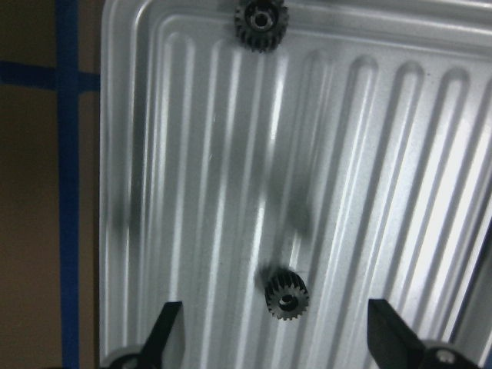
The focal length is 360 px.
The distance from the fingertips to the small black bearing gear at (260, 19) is 12 cm.
